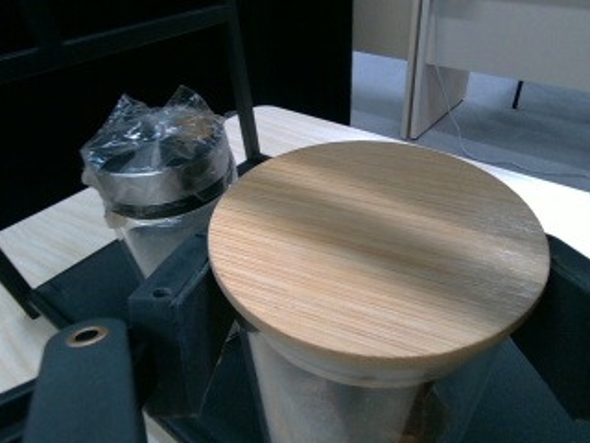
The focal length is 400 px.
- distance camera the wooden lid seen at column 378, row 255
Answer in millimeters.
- Roughly 59 millimeters
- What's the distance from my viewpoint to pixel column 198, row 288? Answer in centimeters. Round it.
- Roughly 7 centimeters
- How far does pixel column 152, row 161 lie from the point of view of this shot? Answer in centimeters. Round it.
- Roughly 15 centimeters
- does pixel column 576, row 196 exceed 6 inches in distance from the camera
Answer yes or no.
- Yes
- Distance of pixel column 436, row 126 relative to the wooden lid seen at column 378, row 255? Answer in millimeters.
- Roughly 1915 millimeters
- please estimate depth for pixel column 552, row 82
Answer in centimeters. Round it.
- Roughly 127 centimeters
